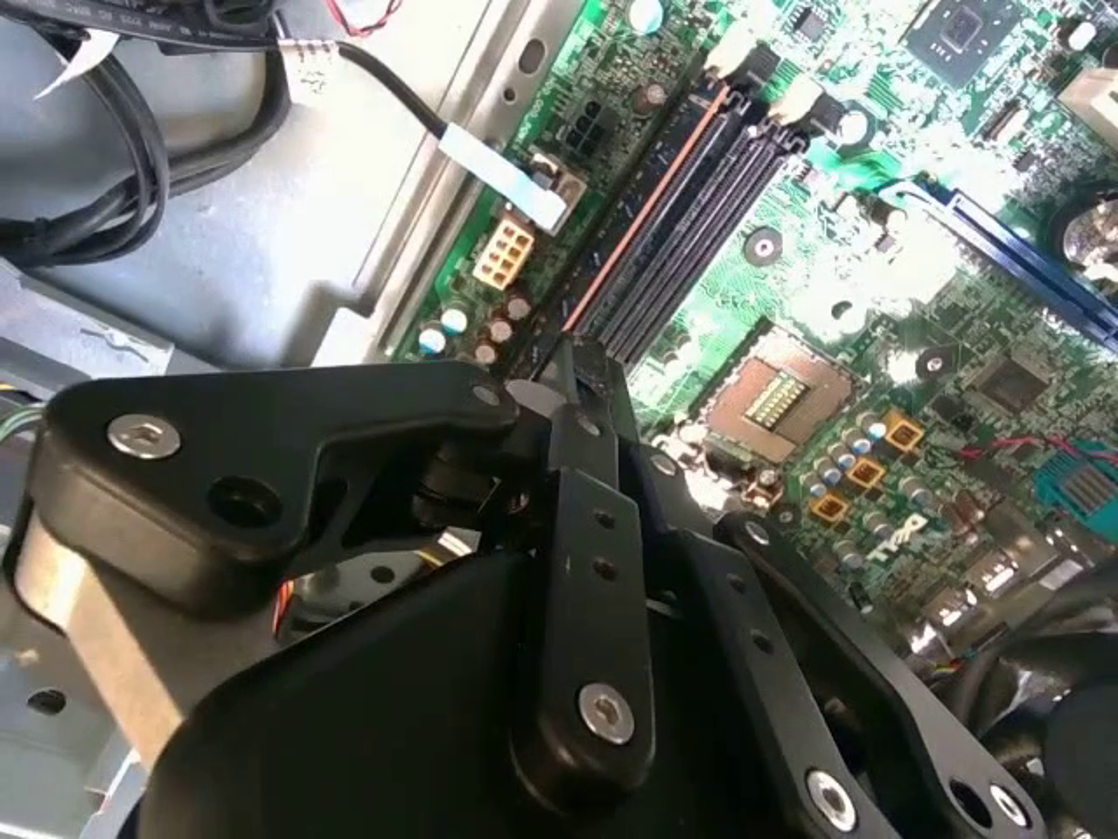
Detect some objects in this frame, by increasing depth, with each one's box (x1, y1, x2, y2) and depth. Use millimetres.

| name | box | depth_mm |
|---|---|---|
| black cable | [337, 42, 447, 138] | 175 |
| black cable | [0, 52, 290, 267] | 195 |
| green motherboard | [398, 0, 1118, 654] | 245 |

